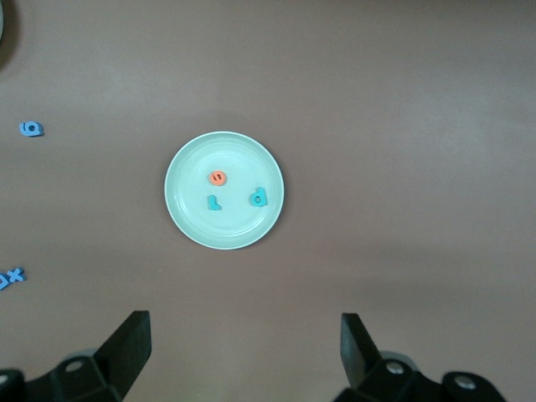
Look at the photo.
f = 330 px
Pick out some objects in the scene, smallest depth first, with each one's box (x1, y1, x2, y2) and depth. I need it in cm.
1. blue letter: [19, 121, 44, 137]; 55.2 cm
2. blue letter: [250, 188, 267, 207]; 56.0 cm
3. blue letter: [208, 195, 222, 210]; 56.1 cm
4. light green plate: [164, 131, 284, 250]; 56.7 cm
5. blue letter: [7, 267, 26, 283]; 58.9 cm

